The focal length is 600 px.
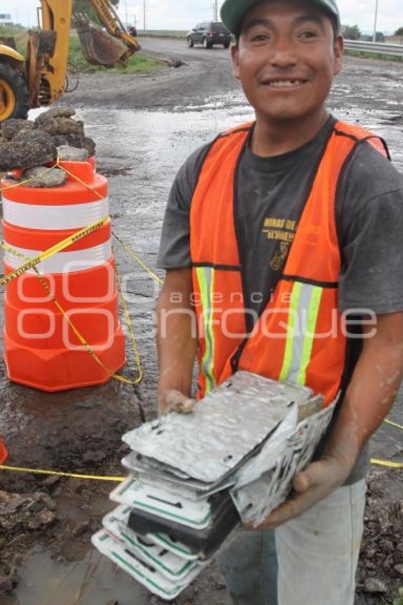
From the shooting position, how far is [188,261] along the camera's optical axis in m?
1.93

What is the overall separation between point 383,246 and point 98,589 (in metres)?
1.92

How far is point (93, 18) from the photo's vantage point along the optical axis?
19.3 meters

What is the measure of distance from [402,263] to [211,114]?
1548 cm

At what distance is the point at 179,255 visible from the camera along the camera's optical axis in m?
1.94

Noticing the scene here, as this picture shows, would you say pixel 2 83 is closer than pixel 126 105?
Yes

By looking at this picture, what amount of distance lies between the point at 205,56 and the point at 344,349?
3458 cm

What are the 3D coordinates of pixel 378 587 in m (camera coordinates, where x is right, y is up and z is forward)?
(0.72, -1.16, 2.48)

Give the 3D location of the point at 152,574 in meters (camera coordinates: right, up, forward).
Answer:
(-0.11, -0.59, 1.32)

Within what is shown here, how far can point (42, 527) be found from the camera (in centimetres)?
277

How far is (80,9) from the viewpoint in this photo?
19620mm

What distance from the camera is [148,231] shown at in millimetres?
7074

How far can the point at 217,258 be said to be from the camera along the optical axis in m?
1.73

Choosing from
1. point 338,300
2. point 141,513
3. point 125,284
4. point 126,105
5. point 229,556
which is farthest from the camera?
point 126,105

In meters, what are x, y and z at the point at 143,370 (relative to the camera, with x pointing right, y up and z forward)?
(-0.41, -0.47, 4.20)

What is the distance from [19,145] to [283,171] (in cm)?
268

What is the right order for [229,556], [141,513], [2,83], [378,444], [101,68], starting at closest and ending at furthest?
[141,513] < [229,556] < [378,444] < [2,83] < [101,68]

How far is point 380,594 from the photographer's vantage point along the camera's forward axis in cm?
248

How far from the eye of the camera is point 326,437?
1627 millimetres

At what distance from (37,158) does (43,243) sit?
0.57 m

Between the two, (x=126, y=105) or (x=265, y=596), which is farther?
(x=126, y=105)

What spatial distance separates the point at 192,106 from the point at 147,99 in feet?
7.40
